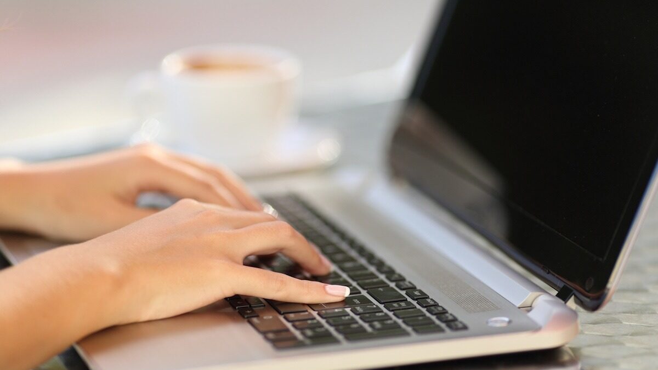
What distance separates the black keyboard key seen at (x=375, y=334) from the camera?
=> about 60 centimetres
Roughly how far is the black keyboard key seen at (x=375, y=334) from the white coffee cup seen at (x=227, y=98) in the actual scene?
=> about 37 centimetres
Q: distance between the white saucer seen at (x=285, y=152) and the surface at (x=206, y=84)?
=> about 9 centimetres
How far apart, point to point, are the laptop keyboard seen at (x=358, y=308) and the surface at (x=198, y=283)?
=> about 9 centimetres
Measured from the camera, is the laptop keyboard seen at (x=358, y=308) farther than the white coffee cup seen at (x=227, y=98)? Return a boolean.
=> false
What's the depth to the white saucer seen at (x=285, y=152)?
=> about 96 centimetres
